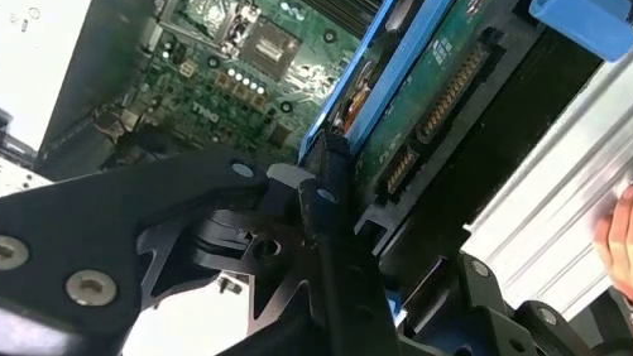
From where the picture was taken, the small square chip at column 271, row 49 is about 43.3 cm away.
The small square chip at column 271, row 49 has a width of 4.1 cm.
